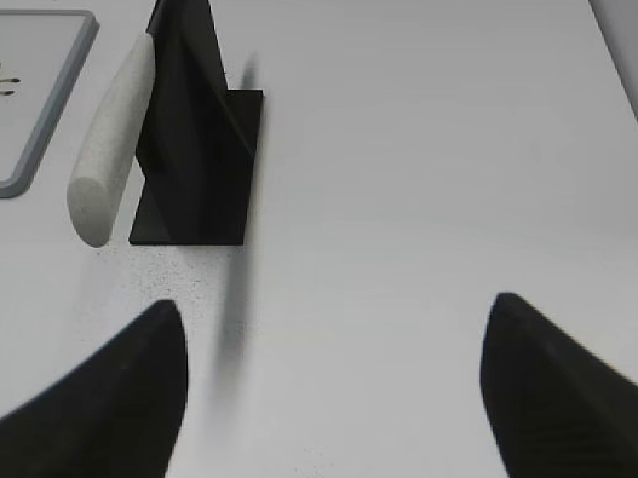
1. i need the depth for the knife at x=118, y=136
It's roughly 28.0 cm from the lens.
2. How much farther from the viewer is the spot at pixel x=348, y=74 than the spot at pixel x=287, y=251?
Depth difference is 10.2 cm.
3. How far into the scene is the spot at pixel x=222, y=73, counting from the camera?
Estimated at 48.8 cm.
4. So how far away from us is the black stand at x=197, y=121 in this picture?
That's 40.1 cm.
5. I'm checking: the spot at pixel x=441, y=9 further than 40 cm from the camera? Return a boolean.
True
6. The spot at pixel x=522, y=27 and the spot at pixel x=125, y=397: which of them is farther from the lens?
The spot at pixel x=522, y=27 is the farther one.
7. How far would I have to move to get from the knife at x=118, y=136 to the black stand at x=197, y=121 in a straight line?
They're about 12.6 cm apart.
